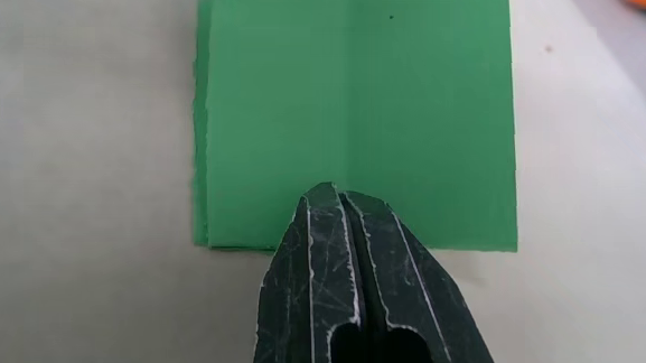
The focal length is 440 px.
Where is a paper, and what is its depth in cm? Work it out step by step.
Position in the image: (358, 54)
Endpoints: (207, 67), (509, 67)
Span in the image = 509 - 207 = 302 px
True span ≈ 8.1 cm
Distance from the camera = focal length * true span / span in the image = 440 * 8.1 / 302 = 11.8 cm
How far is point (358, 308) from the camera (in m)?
0.061
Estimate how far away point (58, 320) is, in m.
0.077
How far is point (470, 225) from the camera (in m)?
0.112
